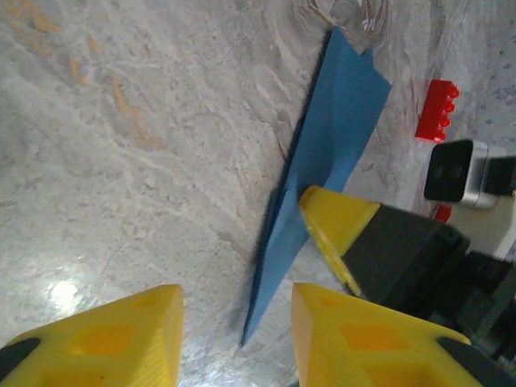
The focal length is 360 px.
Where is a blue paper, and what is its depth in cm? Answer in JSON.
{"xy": [336, 127], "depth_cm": 23.4}
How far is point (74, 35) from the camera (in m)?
0.101
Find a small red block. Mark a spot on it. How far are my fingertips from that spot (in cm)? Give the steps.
Where the fingertips would meet: pixel (236, 304), depth ≈ 9.3 cm
Small red block: pixel (442, 92), depth ≈ 36.9 cm
Forward = object depth − fingertip depth = 36.9 − 9.3 = 27.6 cm
Right of the fingertips ≈ 22.1 cm
Down from the fingertips ≈ -11.7 cm
Distance = √(forward² + right² + down²) = √(27.6² + 22.1² + (-11.7)²) = 37.2 cm
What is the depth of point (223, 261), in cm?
18.4
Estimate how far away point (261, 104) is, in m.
0.173
